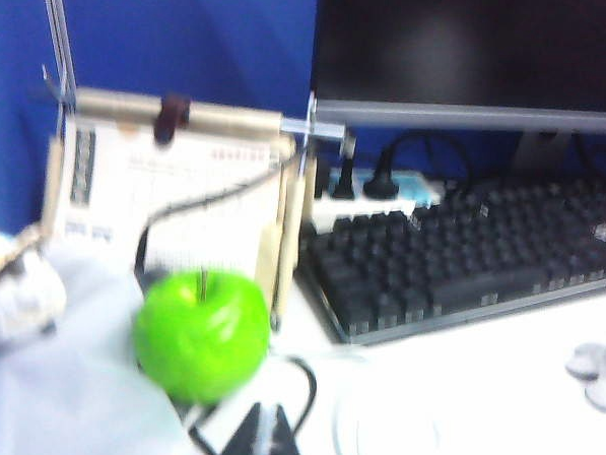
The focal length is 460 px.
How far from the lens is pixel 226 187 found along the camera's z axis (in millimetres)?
345

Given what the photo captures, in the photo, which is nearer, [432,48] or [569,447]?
[569,447]

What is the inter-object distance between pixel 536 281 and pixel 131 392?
0.324 m

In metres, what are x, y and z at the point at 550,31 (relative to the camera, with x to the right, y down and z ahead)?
(0.207, -0.164, 0.383)

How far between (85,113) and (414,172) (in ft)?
1.224

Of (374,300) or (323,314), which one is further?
(323,314)

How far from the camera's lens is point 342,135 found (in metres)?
0.332

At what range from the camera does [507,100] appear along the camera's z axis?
0.412m

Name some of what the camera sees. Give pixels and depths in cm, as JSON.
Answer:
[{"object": "green apple", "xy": [202, 332], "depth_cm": 25.1}]

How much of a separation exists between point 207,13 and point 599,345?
476mm

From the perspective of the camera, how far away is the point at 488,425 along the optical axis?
30.1cm

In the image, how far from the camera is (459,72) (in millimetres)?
392

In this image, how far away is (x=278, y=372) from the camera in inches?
12.75

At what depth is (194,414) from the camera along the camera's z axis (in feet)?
0.922

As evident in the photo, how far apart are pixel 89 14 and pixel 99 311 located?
1.088 ft

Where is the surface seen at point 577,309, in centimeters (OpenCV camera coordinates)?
(24.5, 7.3, 41.0)

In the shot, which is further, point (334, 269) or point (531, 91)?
point (531, 91)

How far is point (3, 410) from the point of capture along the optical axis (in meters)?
0.226
